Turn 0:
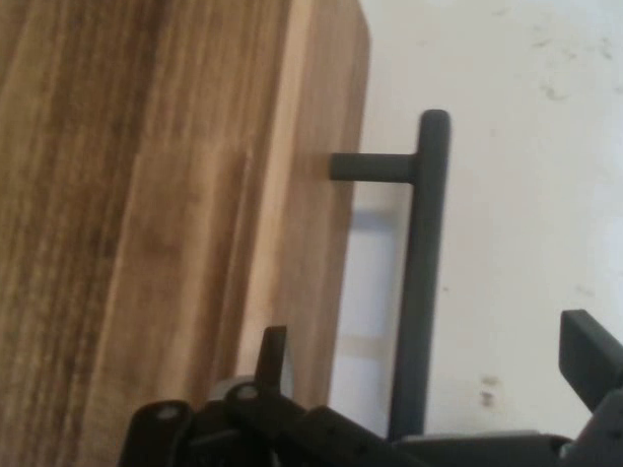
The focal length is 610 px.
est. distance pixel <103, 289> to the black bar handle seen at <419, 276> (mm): 129
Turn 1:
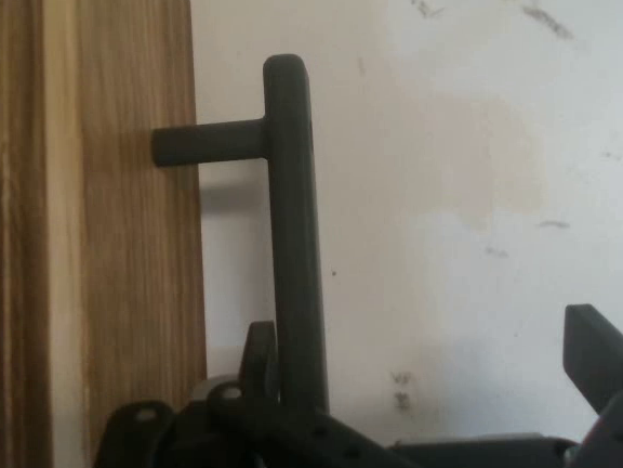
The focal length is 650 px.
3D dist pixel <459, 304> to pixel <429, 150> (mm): 66
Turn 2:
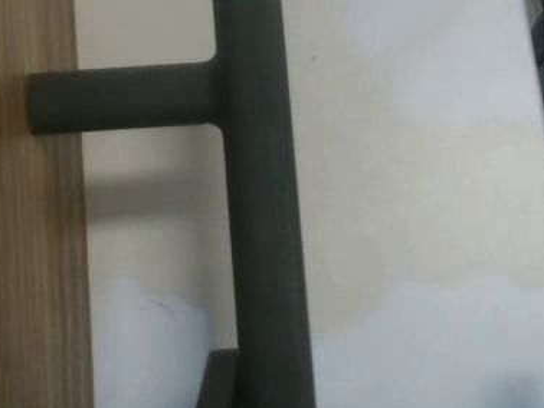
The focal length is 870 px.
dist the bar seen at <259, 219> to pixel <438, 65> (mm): 116
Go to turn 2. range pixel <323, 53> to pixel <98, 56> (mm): 66
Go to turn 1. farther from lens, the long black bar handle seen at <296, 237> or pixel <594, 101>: pixel <594, 101>
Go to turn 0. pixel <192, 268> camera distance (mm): 225
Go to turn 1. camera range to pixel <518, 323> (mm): 269
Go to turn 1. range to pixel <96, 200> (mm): 179
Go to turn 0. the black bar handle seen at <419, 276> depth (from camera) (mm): 264
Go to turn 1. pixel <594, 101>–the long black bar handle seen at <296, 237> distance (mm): 145
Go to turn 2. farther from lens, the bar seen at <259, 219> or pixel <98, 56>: pixel <98, 56>
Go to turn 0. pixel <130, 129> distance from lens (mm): 245
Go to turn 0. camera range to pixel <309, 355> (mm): 283
